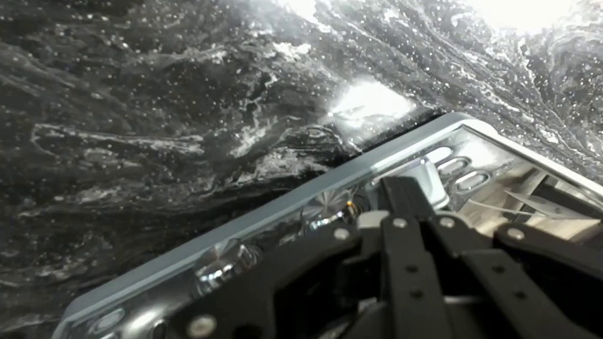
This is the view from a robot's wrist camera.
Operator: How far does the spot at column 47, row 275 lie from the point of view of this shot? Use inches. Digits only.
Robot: 9.4
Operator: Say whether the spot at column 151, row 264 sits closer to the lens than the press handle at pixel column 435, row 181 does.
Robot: No.
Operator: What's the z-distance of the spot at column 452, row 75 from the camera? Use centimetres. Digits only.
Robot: 25.0
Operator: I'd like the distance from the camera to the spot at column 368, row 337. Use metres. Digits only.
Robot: 0.085
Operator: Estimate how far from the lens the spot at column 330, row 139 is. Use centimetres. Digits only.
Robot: 24.6
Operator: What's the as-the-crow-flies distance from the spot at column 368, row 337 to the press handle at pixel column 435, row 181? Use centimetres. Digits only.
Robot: 12.8
